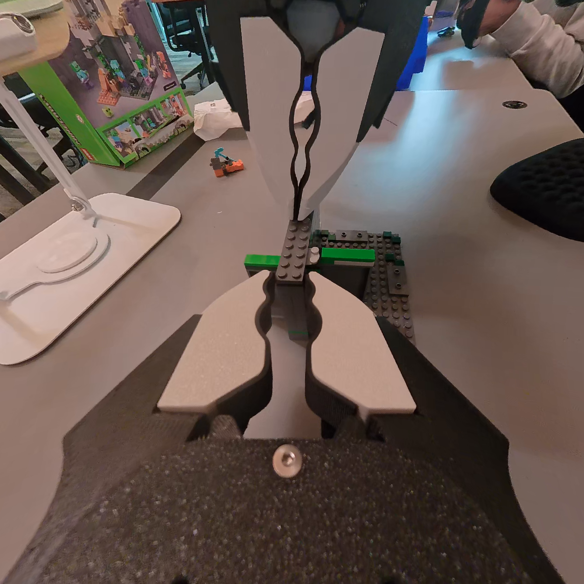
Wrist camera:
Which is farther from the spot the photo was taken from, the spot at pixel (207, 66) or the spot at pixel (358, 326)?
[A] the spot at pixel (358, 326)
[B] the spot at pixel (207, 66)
[B]
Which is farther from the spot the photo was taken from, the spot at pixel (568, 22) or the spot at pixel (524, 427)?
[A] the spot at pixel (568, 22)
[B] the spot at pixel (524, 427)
[A]
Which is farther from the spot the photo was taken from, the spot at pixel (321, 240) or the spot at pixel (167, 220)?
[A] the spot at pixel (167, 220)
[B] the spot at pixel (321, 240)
[A]
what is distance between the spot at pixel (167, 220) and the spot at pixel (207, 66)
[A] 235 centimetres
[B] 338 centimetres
[B]
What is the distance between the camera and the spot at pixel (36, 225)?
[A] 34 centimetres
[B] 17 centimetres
[A]
